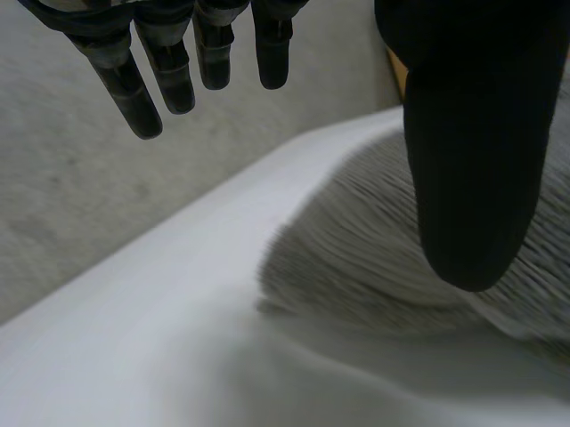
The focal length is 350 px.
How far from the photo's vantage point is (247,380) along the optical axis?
201 millimetres

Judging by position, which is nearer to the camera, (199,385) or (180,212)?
(199,385)

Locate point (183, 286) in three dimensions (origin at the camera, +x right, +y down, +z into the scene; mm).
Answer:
(-106, 72, 361)

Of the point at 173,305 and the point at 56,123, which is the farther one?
the point at 56,123

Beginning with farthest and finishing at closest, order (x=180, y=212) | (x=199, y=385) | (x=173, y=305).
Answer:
(x=180, y=212), (x=173, y=305), (x=199, y=385)

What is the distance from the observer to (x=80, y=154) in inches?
22.96

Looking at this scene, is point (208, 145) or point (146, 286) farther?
point (208, 145)

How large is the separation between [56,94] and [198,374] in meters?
0.551

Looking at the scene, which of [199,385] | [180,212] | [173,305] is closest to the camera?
[199,385]

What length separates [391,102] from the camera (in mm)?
1249

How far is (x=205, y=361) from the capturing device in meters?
0.232

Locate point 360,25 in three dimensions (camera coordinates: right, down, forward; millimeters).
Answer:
(241, -620, 1124)

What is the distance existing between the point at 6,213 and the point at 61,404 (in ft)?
1.264

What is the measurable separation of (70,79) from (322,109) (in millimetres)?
629

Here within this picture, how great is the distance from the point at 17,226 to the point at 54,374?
0.322m

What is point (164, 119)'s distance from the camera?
2.236 ft

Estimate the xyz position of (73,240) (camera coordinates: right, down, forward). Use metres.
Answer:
(-0.351, 0.040, 0.573)

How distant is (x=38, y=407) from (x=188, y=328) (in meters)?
0.128

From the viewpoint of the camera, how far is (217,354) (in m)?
0.235

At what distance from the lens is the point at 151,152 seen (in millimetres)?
665

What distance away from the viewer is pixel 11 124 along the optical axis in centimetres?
52.1

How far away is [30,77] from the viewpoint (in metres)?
0.538

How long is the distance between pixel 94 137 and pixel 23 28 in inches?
7.13
